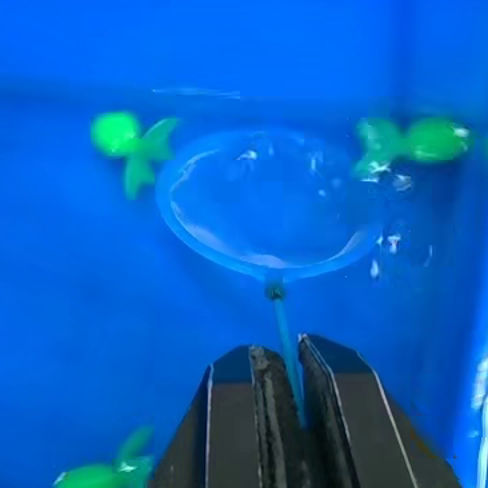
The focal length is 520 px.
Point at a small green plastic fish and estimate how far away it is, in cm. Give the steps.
Location: (431, 139)
Opposite edges: (364, 148), (468, 146)
Span in pixels = √((468 − 364)² + (148 − 146)²) = 104 px
Actual span ≈ 3.5 cm
Distance = focal length × actual span / span in pixels = 520 × 3.5 / 104 = 17.5 cm
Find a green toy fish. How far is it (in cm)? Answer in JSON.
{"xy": [116, 130], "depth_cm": 18.9}
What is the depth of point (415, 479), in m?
0.060
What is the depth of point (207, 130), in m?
0.186
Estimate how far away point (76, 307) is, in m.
0.185
